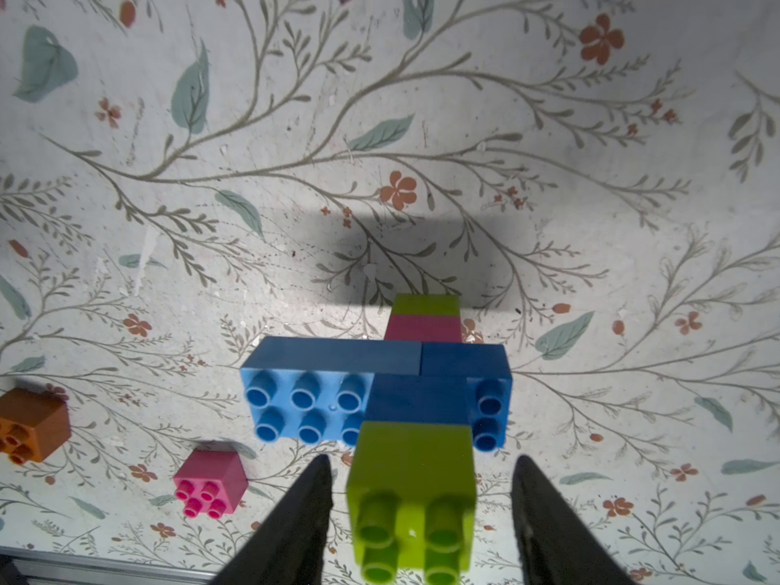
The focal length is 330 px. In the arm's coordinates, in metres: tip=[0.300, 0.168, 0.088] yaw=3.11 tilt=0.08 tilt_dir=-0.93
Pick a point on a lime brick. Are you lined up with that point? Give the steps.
Lime brick: at (412, 471)
Going straight down, the gripper lands at: (427, 473)
Error right in the picture ≈ -0.003 m
Error up in the picture ≈ 0.013 m
Picture right, in the arm's axes = (cos(yaw), sin(yaw)) = (cos(3.11), sin(3.11)) = (-1.000, 0.032)
Picture up, in the arm's axes = (-sin(yaw), cos(yaw)) = (-0.032, -1.000)
Move = error right · picture right + error up · picture up = -0.003 · (-1.000, 0.032) + 0.013 · (-0.032, -1.000) = (0.003, -0.013) m
New position = tip + move = (0.300, 0.168) + (0.003, -0.013) = (0.303, 0.155) m
Length of the move = √(0.003² + (-0.013)²) = 0.013 m
Lined up (within 0.02 m)? 0.013 < 0.02, so yes
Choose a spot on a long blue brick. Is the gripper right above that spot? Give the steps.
Long blue brick: at (305, 400)
Going straight down, the gripper lands at: (427, 473)
Error right in the picture ≈ -0.044 m
Error up in the picture ≈ 0.005 m
Picture right, in the arm's axes = (cos(yaw), sin(yaw)) = (cos(3.11), sin(3.11)) = (-1.000, 0.032)
Picture up, in the arm's axes = (-sin(yaw), cos(yaw)) = (-0.032, -1.000)
Move = error right · picture right + error up · picture up = -0.044 · (-1.000, 0.032) + 0.005 · (-0.032, -1.000) = (0.044, -0.006) m
New position = tip + move = (0.300, 0.168) + (0.044, -0.006) = (0.344, 0.162) m
Length of the move = √(0.044² + (-0.006)²) = 0.044 m
Lined up (within 0.02 m)? 0.044 ≥ 0.02, so no
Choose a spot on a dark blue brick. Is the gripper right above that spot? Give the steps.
Dark blue brick: at (417, 405)
Going straight down, the gripper lands at: (427, 473)
Error right in the picture ≈ -0.003 m
Error up in the picture ≈ 0.014 m
Picture right, in the arm's axes = (cos(yaw), sin(yaw)) = (cos(3.11), sin(3.11)) = (-1.000, 0.032)
Picture up, in the arm's axes = (-sin(yaw), cos(yaw)) = (-0.032, -1.000)
Move = error right · picture right + error up · picture up = -0.003 · (-1.000, 0.032) + 0.014 · (-0.032, -1.000) = (0.003, -0.014) m
New position = tip + move = (0.300, 0.168) + (0.003, -0.014) = (0.303, 0.154) m
Length of the move = √(0.003² + (-0.014)²) = 0.014 m
Lined up (within 0.02 m)? 0.014 < 0.02, so yes
